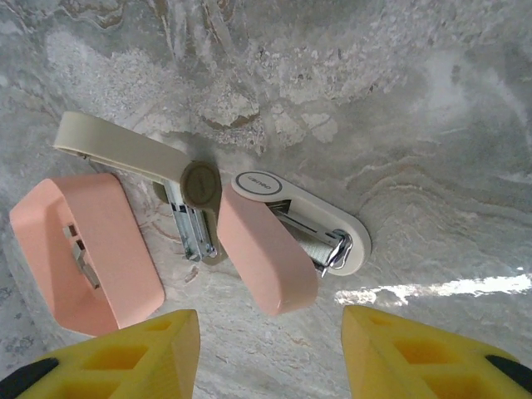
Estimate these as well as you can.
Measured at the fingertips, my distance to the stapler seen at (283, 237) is 33 mm.
